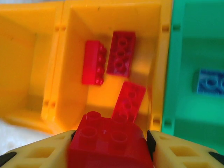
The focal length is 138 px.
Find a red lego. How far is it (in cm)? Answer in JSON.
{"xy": [110, 143], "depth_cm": 7.4}
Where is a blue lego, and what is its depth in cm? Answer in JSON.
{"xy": [210, 81], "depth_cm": 16.8}
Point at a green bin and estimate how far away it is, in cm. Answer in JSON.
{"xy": [173, 70], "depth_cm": 12.6}
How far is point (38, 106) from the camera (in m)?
0.250
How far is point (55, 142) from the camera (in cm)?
7.2
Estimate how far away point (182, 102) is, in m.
0.192
